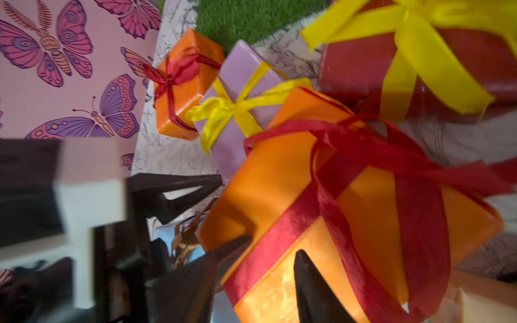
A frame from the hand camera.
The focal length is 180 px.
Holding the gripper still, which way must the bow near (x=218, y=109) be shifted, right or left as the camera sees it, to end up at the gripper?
right

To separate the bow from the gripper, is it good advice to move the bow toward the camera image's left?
yes

